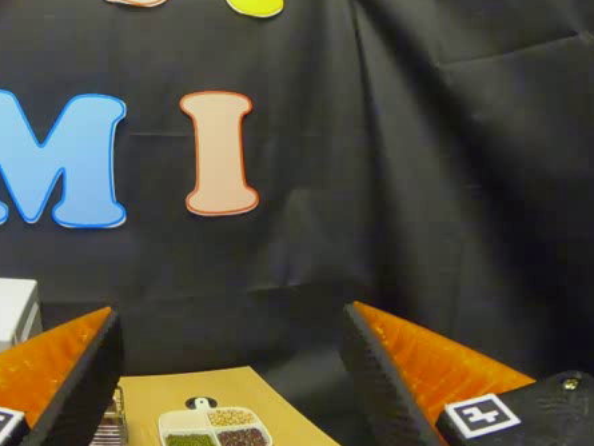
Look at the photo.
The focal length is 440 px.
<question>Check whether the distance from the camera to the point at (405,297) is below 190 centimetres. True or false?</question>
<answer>true</answer>
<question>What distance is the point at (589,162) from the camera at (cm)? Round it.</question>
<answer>57 centimetres</answer>
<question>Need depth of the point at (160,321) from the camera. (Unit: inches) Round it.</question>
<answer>33 inches</answer>
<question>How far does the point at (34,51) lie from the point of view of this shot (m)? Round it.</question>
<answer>0.68 metres</answer>
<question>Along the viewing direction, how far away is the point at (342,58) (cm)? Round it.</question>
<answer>98 centimetres</answer>
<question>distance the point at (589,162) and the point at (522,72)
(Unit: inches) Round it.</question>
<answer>9 inches</answer>
